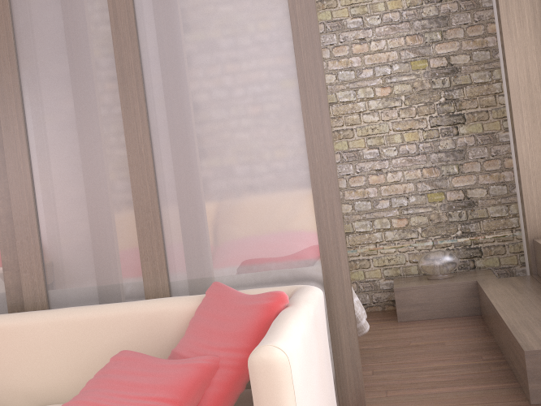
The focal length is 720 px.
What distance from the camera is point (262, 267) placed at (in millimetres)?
2749

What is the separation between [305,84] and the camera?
8.74 feet

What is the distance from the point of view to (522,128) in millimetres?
4833

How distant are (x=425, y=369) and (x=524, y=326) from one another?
600 millimetres

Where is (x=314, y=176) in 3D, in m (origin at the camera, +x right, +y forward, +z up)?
(0.16, 2.68, 0.10)

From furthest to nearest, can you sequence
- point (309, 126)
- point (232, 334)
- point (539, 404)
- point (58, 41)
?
1. point (539, 404)
2. point (58, 41)
3. point (309, 126)
4. point (232, 334)

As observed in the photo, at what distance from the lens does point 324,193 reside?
268cm

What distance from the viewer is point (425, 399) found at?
3441mm

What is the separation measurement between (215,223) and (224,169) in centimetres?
21

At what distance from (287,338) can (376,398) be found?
1903mm

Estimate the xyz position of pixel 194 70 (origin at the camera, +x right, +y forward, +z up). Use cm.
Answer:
(-29, 274, 51)

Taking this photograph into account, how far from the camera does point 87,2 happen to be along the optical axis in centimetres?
285

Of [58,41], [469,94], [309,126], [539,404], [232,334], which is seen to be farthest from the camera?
[469,94]

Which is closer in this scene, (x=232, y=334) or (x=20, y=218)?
(x=232, y=334)

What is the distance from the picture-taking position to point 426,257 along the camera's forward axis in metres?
5.17

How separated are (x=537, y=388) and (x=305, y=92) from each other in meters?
1.69

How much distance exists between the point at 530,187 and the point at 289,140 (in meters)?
2.73

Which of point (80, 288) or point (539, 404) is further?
point (539, 404)

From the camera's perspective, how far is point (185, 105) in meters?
2.76

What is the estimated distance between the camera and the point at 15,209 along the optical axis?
9.65 ft

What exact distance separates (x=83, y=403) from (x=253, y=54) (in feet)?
4.49

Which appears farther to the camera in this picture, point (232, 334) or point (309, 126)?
point (309, 126)

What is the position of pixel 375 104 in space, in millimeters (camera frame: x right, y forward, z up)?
(796, 5418, 747)
